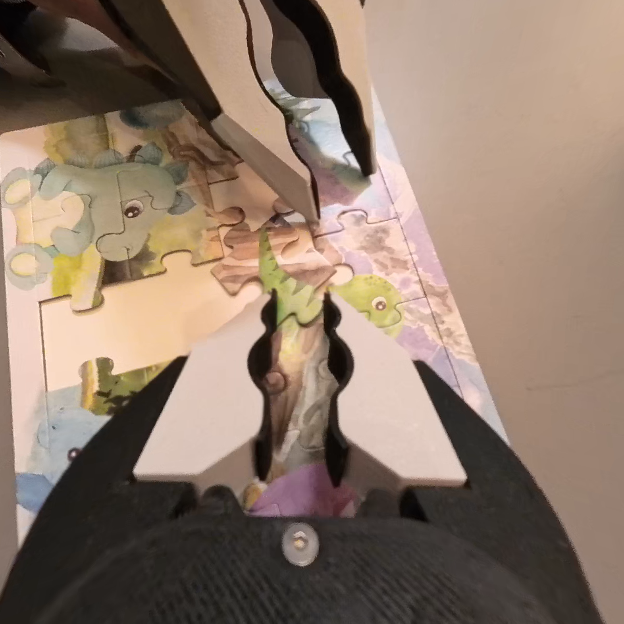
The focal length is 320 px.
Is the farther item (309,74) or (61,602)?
(309,74)

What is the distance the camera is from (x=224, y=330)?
10.5 cm

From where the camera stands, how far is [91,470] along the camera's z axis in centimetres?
6.2

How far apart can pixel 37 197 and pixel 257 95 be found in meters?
0.137

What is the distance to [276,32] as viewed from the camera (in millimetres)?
156

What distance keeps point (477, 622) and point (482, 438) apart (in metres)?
0.036

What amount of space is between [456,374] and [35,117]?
27.2 cm

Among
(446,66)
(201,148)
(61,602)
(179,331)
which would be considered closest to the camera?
(61,602)

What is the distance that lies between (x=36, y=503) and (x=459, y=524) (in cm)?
17.1

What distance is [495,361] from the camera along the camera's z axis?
15.7cm

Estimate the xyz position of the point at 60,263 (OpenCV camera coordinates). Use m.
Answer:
(-0.130, -0.025, 0.162)

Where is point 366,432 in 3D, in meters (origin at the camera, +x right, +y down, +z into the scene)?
(0.012, 0.027, 0.072)

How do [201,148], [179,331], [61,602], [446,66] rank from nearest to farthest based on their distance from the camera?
[61,602]
[179,331]
[201,148]
[446,66]

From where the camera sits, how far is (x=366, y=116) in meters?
0.153

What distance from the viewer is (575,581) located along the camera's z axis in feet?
0.162

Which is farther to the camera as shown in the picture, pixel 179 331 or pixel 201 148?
pixel 201 148

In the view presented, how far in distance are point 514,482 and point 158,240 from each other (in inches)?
6.86

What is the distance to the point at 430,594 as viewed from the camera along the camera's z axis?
0.044 metres

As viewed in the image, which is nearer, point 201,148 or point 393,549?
point 393,549

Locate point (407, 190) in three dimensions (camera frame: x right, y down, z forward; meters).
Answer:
(0.053, -0.067, 0.180)

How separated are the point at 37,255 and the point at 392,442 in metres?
0.194

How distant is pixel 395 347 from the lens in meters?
0.099

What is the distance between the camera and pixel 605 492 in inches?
5.62
